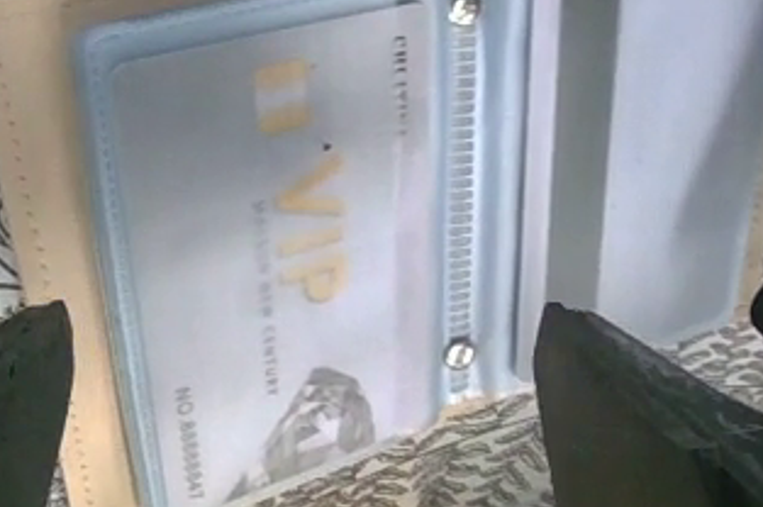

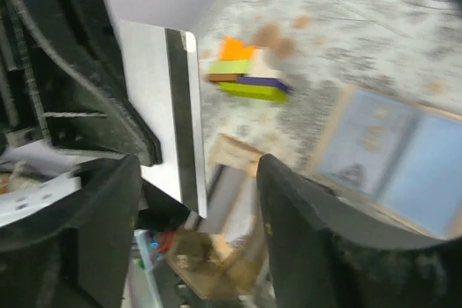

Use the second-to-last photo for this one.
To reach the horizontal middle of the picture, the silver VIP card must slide right.
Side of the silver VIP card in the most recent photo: right.
